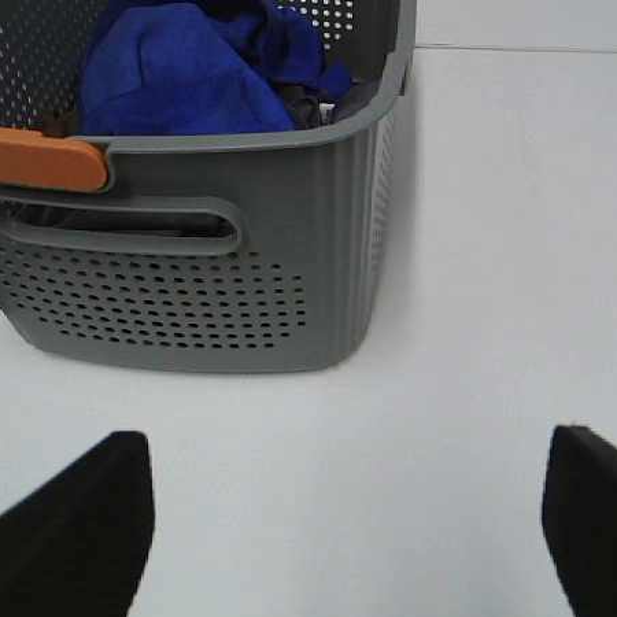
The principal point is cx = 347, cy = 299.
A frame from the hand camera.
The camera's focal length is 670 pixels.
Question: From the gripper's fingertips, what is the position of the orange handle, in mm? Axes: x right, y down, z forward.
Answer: (-140, -93, 161)

